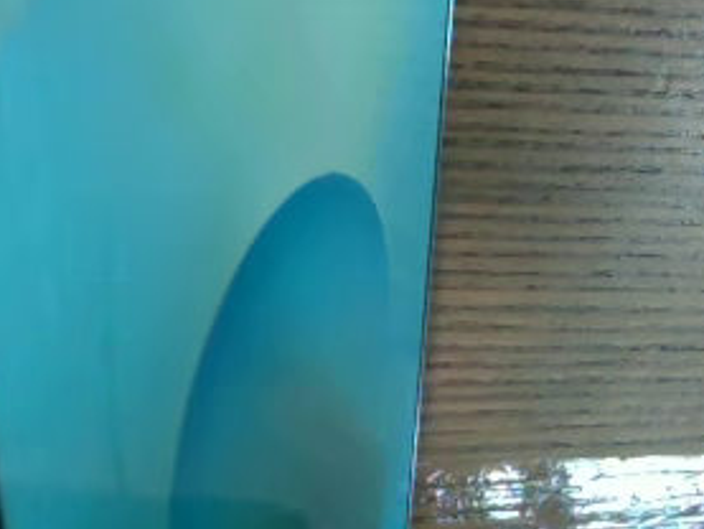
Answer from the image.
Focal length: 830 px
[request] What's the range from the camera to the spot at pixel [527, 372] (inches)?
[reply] About 4.6 inches from the camera.
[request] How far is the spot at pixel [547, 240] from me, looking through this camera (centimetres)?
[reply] About 10.9 centimetres from the camera.
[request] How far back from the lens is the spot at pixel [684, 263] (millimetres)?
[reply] About 116 millimetres.
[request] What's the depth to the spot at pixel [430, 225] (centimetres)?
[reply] Roughly 10.4 centimetres.
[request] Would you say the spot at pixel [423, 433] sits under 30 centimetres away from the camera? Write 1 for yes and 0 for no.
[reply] 1
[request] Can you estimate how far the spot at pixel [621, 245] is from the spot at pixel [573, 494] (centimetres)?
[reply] It comes to 4.1 centimetres.
